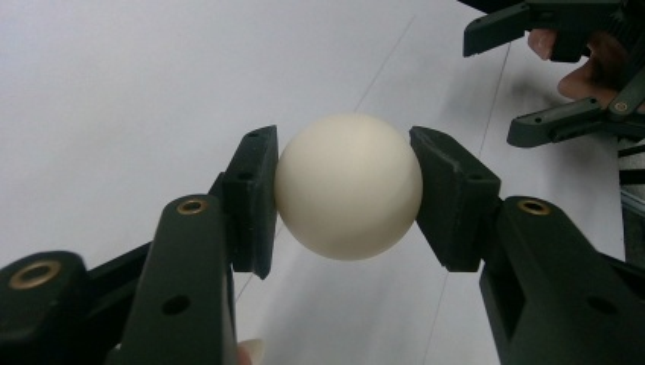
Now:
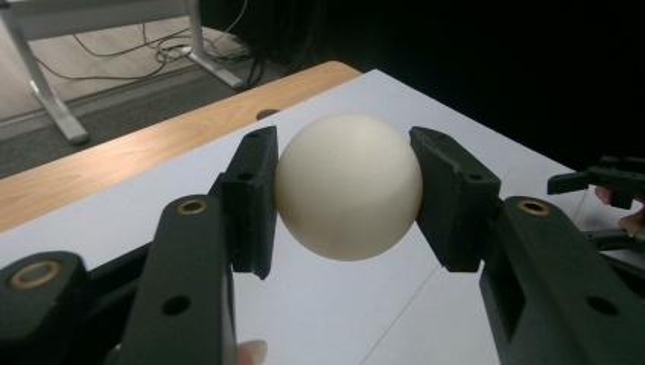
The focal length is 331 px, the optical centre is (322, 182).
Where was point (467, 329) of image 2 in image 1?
[338, 340]
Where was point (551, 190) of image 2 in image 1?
[470, 50]
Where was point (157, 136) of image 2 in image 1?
out of view
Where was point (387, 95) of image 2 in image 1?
out of view
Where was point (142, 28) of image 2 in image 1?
out of view
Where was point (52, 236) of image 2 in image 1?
out of view
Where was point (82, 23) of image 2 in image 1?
out of view
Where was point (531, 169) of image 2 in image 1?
[437, 21]
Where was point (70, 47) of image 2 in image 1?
out of view
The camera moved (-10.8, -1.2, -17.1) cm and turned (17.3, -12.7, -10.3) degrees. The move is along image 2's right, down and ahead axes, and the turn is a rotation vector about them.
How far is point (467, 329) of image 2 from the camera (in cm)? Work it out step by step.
Match in image 1: (338, 340)
Lens distortion: small
With the camera's turn undone = (338, 340) rotated by (-17.3, 12.7, 10.3) degrees = (379, 504)
Disparity in y = 504 - 329 = 175 px
Pixels from centre = 504 - 182 = 322 px
Depth = (focal length * move down - pixels from centre * move ahead) / disparity = (331 * (-1.2) - 322 * (-17.1)) / 175 = (-397.2 - (-5506.2)) / 175 = 5109 / 175 = 29.2 cm
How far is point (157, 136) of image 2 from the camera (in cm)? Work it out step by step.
Match in image 1: out of view, so can't triangulate
Estimated depth ≈ 45.3 cm
